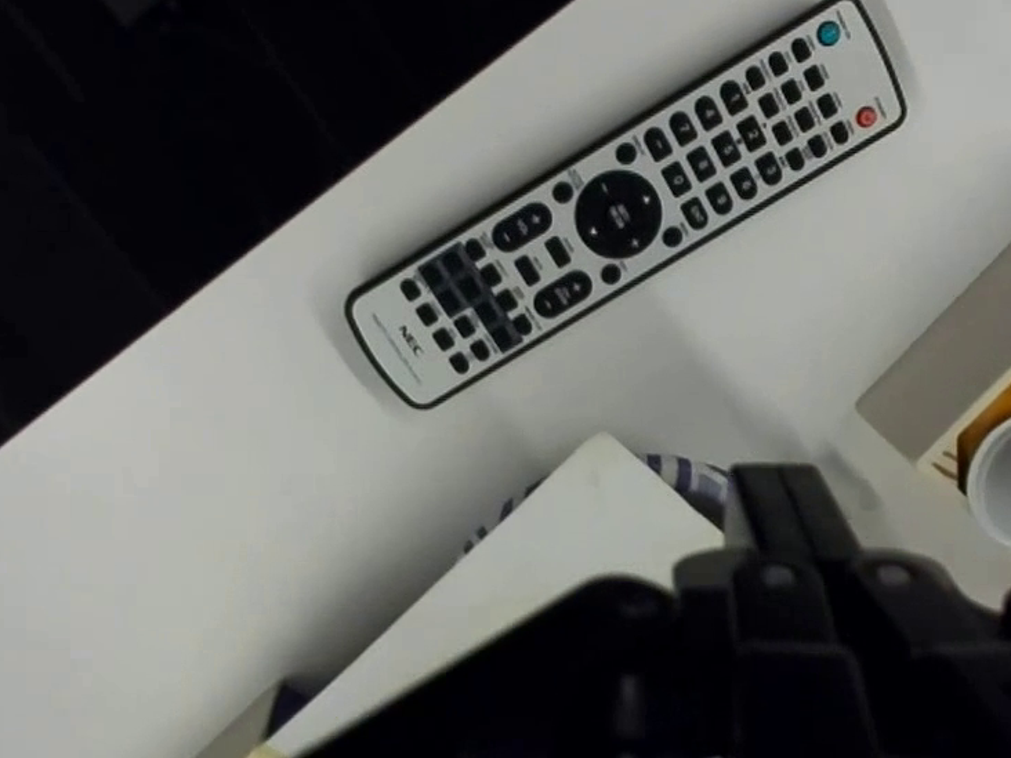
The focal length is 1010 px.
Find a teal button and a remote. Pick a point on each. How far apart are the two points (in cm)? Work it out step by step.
Teal button: pixel (827, 31), depth ≈ 33.7 cm
Remote: pixel (703, 141), depth ≈ 34.6 cm
Offset across the image ≈ 5.3 cm
Depth offset = 34.6 - 33.7 = 0.9 cm
Distance = √(offset across the image² + depth offset²) = √(5.3² + 0.9²) = 5.4 cm
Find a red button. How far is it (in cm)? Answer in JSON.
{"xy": [868, 118], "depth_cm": 34.8}
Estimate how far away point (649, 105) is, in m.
0.36
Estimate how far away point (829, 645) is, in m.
0.11
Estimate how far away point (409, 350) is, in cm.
35.5
